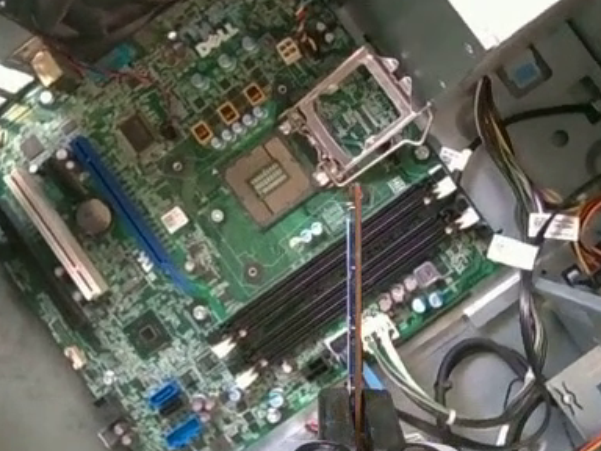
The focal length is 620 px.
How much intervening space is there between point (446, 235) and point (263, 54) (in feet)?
0.480

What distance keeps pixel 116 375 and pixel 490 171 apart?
24.7 cm

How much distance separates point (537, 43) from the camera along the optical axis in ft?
1.154

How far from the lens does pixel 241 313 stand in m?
0.350

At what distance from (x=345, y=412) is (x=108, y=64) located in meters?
0.276

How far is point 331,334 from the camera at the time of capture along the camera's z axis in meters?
0.352

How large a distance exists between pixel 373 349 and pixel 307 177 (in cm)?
10.2

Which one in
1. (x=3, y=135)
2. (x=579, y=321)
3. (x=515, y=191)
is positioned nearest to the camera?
(x=579, y=321)

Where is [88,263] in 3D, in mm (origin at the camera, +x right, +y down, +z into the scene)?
(-121, 22, 356)

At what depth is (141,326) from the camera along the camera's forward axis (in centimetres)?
36.1

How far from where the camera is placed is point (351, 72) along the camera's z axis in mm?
347

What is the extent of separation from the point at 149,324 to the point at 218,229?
0.224ft

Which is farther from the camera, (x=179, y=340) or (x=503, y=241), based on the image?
(x=179, y=340)

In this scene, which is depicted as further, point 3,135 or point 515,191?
point 3,135

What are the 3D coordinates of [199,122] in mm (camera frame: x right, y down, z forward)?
(-57, -58, 350)

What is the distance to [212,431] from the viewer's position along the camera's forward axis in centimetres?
35.9

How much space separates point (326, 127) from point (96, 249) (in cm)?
15.1

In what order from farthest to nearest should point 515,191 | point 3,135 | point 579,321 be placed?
point 3,135, point 515,191, point 579,321

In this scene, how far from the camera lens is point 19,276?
0.366 metres

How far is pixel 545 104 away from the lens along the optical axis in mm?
353

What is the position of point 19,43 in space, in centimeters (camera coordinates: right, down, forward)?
(-14.4, -9.4, 31.8)

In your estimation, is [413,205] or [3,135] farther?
[3,135]

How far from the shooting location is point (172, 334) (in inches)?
14.18
